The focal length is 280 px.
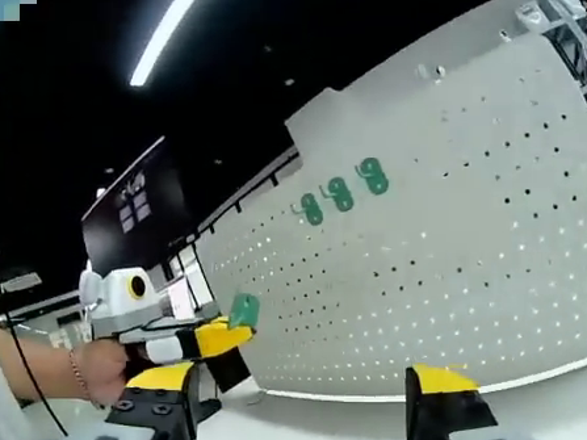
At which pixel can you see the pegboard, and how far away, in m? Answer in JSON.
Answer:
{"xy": [478, 244], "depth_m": 0.249}

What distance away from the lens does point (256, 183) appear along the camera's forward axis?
440.1cm

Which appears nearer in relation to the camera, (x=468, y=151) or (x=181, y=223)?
(x=468, y=151)

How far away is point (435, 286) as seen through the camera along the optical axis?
11.30 inches

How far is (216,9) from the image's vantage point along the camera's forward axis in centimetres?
171.5

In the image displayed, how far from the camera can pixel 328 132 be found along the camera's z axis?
10.012ft

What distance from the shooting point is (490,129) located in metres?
0.221

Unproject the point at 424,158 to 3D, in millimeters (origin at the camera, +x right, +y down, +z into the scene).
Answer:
(142, -69, 274)

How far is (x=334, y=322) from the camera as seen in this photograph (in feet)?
1.279

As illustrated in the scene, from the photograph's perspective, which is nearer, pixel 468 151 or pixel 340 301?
pixel 468 151

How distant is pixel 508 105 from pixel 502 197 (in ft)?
0.320

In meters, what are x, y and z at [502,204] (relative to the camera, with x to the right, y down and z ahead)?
(0.213, -0.020, 0.226)

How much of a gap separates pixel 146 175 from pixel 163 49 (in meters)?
1.238

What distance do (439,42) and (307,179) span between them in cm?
281.2

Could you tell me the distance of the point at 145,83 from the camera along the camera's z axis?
1.659 meters

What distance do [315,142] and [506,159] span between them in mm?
3066

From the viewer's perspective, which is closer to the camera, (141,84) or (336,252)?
(336,252)

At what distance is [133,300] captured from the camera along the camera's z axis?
24.4cm
